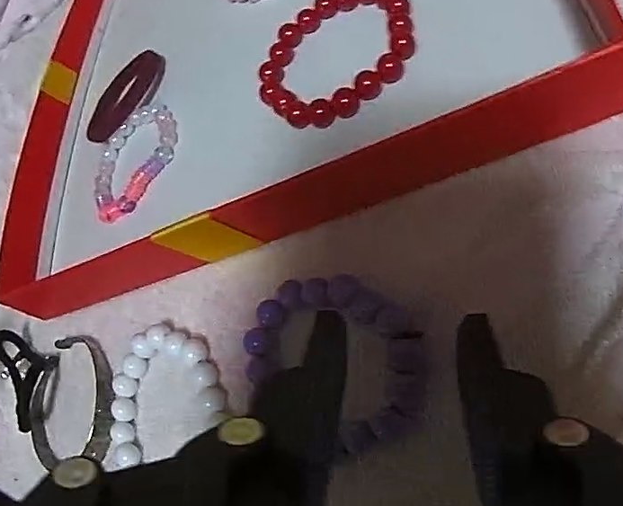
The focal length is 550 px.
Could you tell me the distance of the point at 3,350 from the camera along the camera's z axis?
249 mm

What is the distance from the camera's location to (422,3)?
18.1cm

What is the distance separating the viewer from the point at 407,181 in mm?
155

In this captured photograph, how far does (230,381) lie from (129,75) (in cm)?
16.8

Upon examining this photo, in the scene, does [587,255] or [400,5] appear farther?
[400,5]

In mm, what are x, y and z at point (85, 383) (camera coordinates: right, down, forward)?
(-98, 58, 221)

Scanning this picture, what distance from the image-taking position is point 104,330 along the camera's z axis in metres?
0.222

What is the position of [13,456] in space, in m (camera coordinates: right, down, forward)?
(-0.155, 0.107, 0.240)

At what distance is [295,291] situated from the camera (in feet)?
0.555

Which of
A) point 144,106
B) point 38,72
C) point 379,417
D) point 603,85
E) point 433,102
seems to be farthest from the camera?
point 38,72

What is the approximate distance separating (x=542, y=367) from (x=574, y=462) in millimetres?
57

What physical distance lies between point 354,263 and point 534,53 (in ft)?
0.280

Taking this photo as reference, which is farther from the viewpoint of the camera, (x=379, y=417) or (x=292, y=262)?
(x=292, y=262)

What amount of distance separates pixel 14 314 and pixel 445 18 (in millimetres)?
265

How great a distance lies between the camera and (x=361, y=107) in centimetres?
17.9

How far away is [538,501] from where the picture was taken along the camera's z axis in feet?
0.233

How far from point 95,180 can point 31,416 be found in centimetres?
11.8

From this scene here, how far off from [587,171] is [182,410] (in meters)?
0.150

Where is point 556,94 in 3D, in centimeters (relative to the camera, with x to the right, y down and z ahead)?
(6.1, -3.9, 12.3)

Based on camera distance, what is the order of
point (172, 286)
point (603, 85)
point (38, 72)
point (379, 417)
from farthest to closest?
point (38, 72), point (172, 286), point (379, 417), point (603, 85)

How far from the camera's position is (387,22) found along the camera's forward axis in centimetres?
18.3

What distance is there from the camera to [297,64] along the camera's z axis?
0.664ft

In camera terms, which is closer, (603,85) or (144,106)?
(603,85)
